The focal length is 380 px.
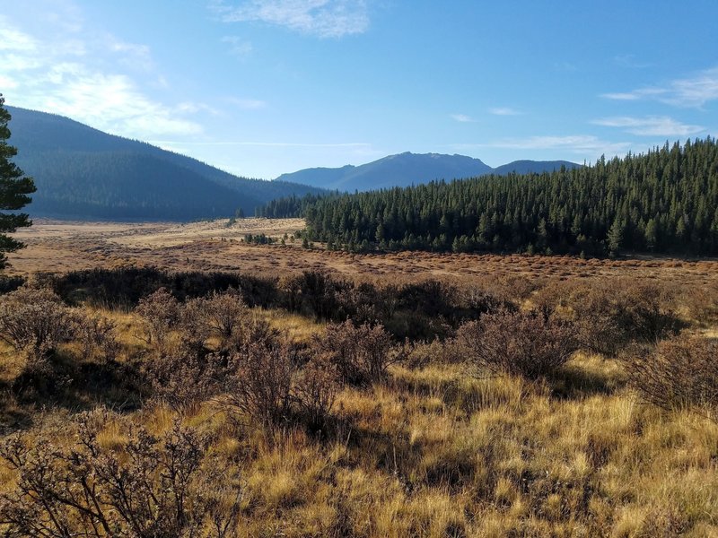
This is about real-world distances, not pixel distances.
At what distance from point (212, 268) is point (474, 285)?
3610 centimetres

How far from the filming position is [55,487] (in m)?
2.40

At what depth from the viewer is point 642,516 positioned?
2.80 metres

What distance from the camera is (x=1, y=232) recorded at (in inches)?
705

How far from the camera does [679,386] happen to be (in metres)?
4.76

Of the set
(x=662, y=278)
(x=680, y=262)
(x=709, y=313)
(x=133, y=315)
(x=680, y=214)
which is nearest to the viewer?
(x=133, y=315)

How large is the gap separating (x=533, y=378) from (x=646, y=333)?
678cm

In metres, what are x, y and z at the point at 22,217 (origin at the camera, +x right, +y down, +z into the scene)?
(-16.29, -2.50, 18.42)

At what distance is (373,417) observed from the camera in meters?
4.64

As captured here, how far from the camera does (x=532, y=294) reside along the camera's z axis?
15.9m

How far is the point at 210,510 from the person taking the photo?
2.83 m

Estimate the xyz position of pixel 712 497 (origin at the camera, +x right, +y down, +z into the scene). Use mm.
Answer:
(2800, 1811, 3014)

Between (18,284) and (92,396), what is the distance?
1304 cm

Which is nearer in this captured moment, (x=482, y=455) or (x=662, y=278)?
(x=482, y=455)

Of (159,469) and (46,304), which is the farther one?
(46,304)

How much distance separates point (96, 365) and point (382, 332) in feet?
16.3

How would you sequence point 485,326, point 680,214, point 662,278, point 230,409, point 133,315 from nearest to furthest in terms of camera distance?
point 230,409
point 485,326
point 133,315
point 662,278
point 680,214

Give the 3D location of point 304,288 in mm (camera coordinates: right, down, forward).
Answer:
(-1896, 674, 13273)

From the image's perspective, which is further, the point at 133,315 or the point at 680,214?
the point at 680,214

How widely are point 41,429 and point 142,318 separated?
16.5 ft

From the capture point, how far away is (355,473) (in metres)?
3.47

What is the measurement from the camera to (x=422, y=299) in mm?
12555

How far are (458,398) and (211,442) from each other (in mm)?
3240
